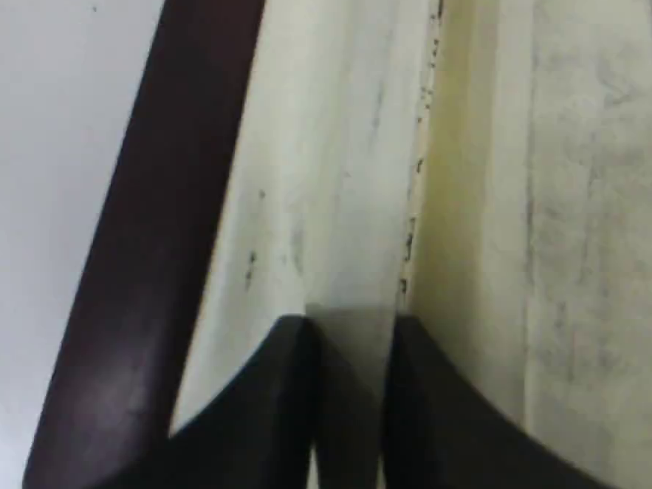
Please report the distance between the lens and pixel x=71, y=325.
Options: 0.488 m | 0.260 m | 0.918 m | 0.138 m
0.138 m
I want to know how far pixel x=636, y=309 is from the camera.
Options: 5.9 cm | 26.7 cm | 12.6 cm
12.6 cm
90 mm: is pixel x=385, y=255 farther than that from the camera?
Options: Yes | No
Yes
